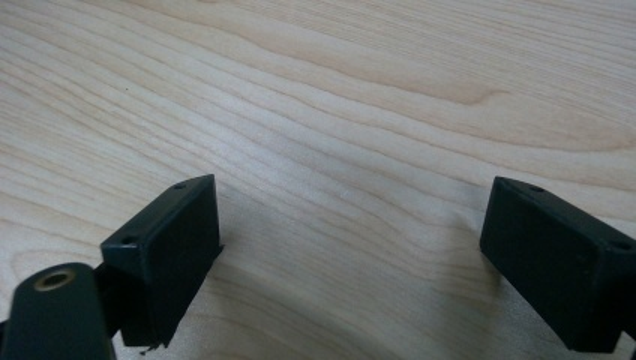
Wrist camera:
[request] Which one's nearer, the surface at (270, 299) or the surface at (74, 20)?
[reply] surface at (270, 299)
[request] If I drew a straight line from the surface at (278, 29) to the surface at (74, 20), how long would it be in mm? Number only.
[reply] 96
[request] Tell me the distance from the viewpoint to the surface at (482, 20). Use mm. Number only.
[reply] 148
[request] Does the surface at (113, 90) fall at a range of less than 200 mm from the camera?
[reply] Yes
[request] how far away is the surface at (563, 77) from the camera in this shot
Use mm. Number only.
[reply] 132
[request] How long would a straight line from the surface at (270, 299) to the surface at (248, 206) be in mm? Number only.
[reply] 30
